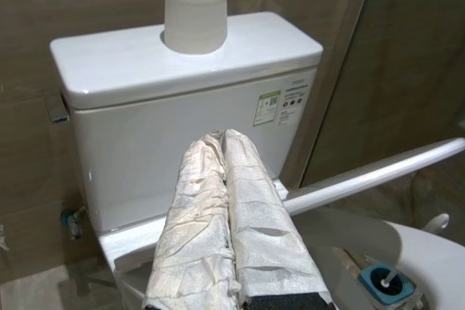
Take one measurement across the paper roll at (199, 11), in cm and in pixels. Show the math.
Actual size ≈ 9.2 cm
Edge pixels: (164, 10), (226, 12)
Size in the image = √((226 − 164)² + (12 − 10)²) = 62 px
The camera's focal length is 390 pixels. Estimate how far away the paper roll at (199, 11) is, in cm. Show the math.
Distance from the camera = focal length × actual size / size in the image = 390 × 9.2 / 62 = 57.9 cm
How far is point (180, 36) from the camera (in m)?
0.580
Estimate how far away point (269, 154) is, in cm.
76.3
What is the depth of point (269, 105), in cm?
66.3
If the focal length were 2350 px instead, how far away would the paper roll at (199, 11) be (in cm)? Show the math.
Distance from the camera = focal length × actual size / size in the image = 2350 × 9.2 / 62 = 348.7 cm
